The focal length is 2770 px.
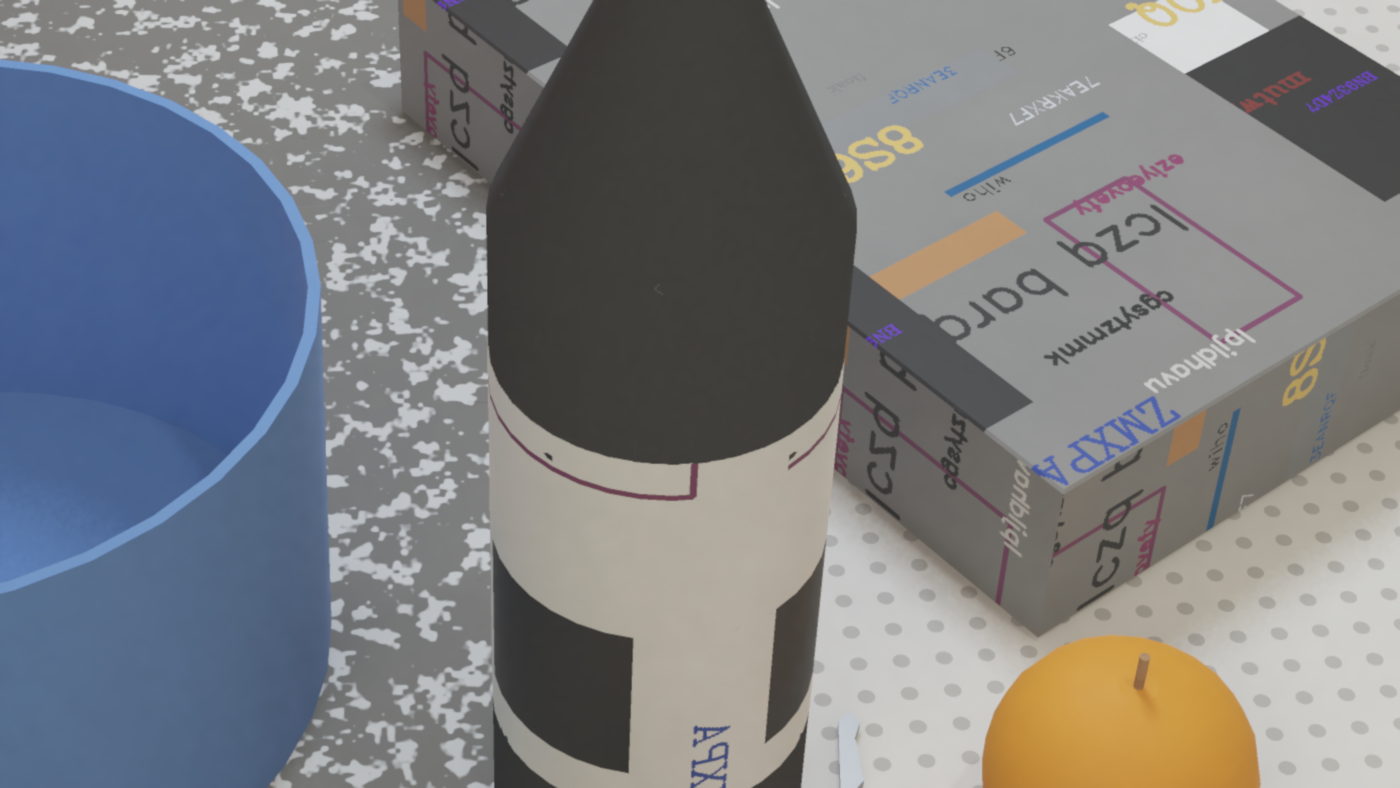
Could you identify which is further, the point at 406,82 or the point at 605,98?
the point at 406,82

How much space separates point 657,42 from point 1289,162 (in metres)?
0.338

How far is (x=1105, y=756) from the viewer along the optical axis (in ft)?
2.082

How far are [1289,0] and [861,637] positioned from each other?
0.350m

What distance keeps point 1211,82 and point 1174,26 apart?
0.099ft

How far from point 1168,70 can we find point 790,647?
11.56 inches

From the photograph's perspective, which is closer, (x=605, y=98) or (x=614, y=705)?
(x=605, y=98)

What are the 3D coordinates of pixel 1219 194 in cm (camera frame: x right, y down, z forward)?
(14.9, -5.7, 79.4)

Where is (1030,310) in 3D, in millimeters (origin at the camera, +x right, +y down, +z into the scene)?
(90, -23, 753)

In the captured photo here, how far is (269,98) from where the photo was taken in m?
0.902

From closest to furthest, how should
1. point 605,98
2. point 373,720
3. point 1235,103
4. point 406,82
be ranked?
point 605,98 < point 373,720 < point 1235,103 < point 406,82

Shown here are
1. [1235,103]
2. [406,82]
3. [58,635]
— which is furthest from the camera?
[406,82]

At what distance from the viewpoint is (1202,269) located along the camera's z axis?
76.9cm

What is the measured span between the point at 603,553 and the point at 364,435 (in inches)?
8.52

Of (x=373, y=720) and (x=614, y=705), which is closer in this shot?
(x=614, y=705)

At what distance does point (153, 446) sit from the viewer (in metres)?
0.772

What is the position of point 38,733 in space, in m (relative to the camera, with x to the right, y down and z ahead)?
(-0.145, 0.075, 0.609)

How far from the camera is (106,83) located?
0.711 m

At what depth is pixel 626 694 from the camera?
61.0cm

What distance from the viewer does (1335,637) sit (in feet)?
2.437

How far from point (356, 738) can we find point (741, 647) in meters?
0.139

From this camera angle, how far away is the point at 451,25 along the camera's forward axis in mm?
849

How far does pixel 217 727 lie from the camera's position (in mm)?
653
